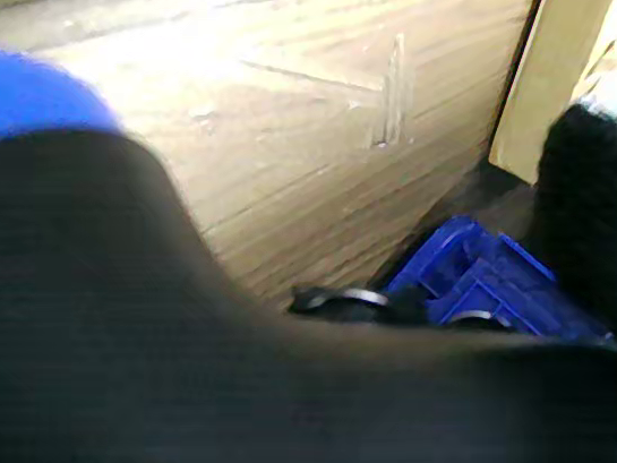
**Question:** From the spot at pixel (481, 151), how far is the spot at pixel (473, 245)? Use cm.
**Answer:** 4.8 cm

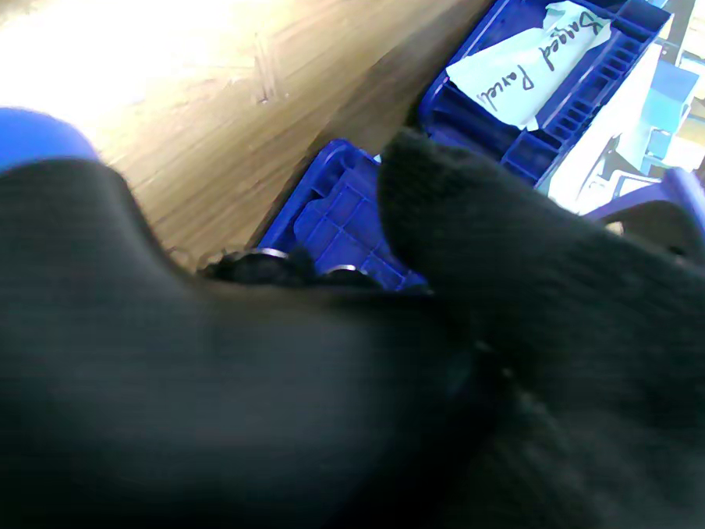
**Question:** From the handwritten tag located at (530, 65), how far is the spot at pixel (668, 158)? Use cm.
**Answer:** 46.0 cm

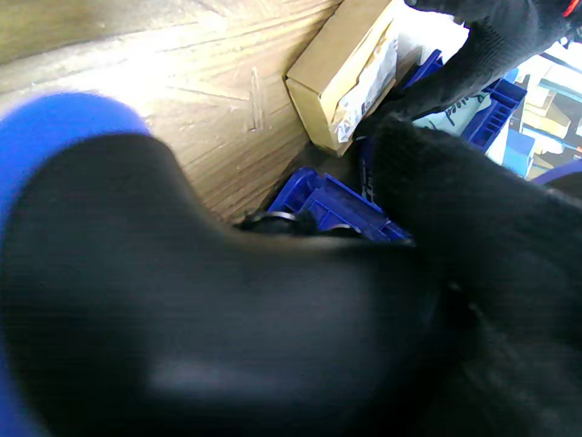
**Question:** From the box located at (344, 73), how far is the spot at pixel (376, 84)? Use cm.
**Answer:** 7.4 cm

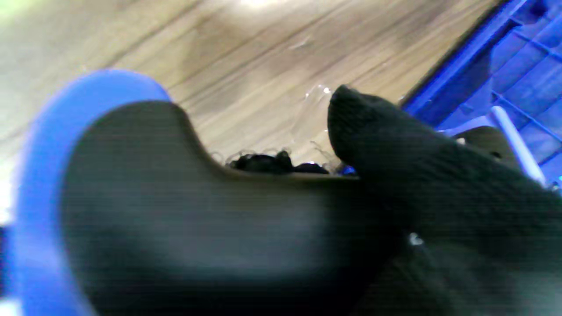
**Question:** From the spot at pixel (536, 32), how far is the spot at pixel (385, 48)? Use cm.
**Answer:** 13.5 cm

